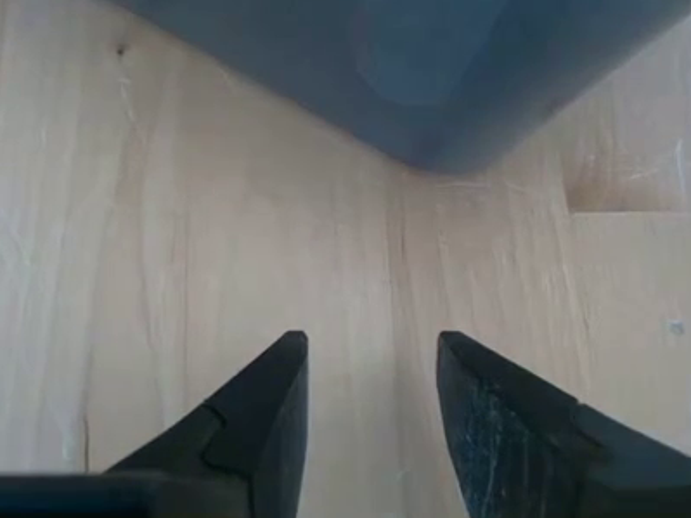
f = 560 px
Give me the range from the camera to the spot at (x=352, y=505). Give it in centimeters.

12.0 centimeters

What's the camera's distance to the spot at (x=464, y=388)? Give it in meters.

0.092 meters

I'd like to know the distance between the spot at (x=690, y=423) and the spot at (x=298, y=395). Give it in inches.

4.0 inches

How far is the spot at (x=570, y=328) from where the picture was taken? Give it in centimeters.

13.6 centimeters

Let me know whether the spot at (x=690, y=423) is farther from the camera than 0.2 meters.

no

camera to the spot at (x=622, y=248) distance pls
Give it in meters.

0.144 meters

